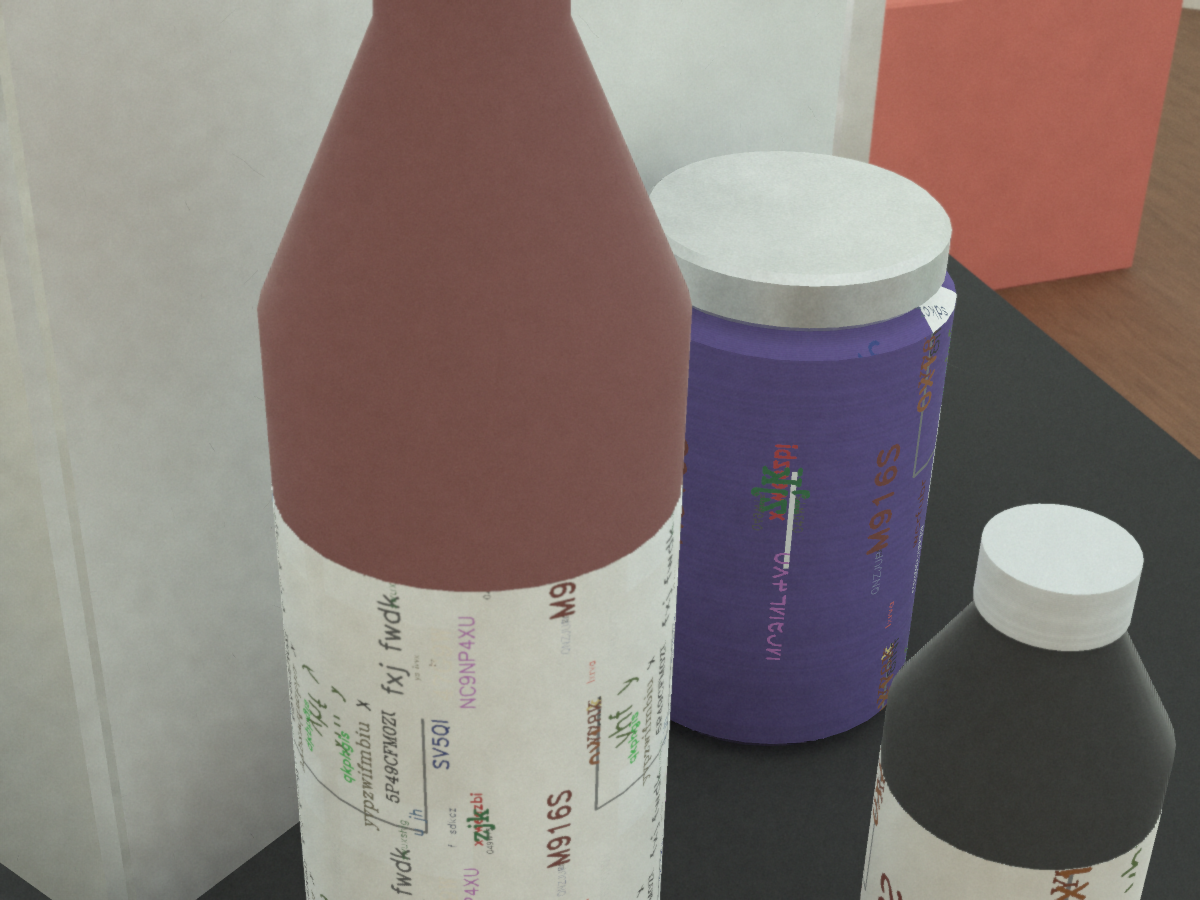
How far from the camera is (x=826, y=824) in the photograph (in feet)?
1.578

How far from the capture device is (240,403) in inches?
15.95

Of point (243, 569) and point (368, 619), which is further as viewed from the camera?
point (243, 569)

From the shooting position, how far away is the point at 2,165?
1.106 feet

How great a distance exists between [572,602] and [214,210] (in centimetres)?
12.2

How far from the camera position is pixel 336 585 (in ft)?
1.051

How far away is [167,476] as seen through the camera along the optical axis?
1.295ft

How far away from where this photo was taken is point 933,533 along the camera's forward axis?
0.597 metres

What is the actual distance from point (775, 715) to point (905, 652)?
47 millimetres

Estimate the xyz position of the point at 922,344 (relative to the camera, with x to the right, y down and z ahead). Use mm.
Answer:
(78, -26, 448)

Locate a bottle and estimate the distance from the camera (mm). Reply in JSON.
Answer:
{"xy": [1026, 729], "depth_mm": 347}

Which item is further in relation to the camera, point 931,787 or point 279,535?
point 931,787

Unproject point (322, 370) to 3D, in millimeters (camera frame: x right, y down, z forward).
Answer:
(-45, -13, 299)

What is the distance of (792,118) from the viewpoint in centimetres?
55.9

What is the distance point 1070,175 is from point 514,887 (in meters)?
2.081

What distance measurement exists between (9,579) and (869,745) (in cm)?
23.6

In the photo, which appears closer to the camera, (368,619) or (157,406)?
(368,619)

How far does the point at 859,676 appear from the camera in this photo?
495 millimetres
